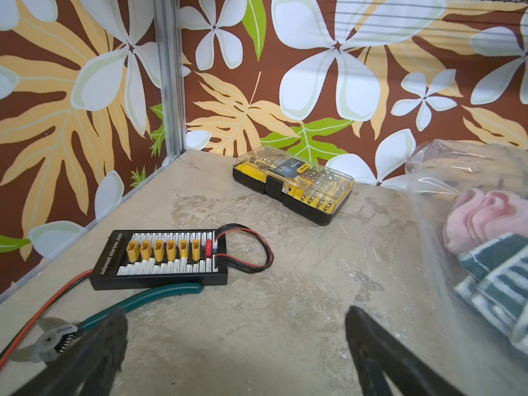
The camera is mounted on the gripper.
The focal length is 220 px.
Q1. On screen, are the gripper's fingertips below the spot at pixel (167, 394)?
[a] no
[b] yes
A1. [a]

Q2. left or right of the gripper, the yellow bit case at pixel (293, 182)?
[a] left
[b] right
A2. [b]

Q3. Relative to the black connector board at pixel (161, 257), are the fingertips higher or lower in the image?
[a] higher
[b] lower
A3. [b]

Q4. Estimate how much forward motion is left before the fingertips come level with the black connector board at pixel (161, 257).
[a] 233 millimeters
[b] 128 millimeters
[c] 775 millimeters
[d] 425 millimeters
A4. [b]

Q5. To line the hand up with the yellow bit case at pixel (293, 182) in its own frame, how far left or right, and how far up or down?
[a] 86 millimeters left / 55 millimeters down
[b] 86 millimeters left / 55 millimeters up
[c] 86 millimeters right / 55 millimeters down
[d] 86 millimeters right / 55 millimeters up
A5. [c]

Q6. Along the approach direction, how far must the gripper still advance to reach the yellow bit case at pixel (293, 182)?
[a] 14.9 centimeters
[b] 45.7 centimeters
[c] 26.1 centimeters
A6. [c]

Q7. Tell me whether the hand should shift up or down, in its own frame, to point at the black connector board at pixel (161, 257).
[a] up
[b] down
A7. [b]

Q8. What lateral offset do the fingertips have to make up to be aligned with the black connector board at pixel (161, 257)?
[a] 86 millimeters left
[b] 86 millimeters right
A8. [a]

